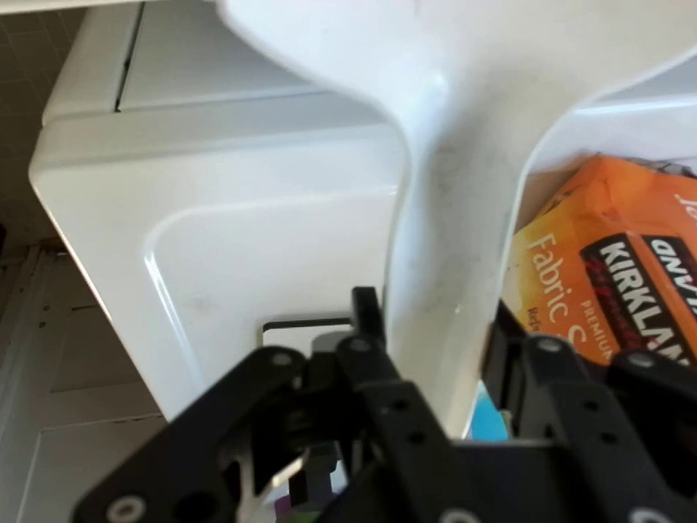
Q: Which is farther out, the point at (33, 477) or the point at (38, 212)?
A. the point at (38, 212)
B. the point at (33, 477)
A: A
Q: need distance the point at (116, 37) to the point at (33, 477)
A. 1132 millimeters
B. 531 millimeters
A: A
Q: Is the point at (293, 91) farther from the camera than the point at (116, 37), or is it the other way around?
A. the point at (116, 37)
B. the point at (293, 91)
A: A
